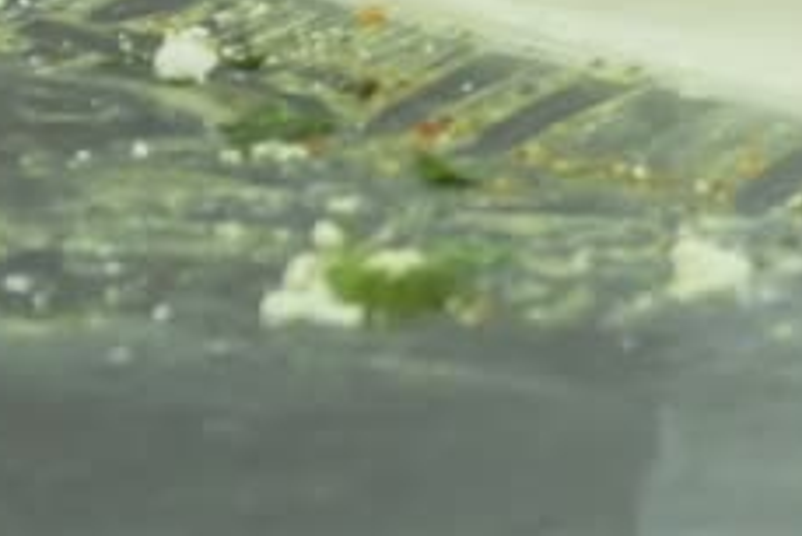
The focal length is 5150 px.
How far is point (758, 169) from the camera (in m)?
1.01
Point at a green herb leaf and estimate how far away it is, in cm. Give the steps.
Position in the image: (408, 282)
Edges: (327, 285), (485, 271)
Span in the image = sqrt((485 - 327)^2 + (285 - 271)^2) = 159 px
True span ≈ 3.0 cm
Depth = focal length * true span / span in the image = 5150 * 3.0 / 159 = 97.2 cm
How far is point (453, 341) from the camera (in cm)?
95.3
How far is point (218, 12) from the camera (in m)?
1.07
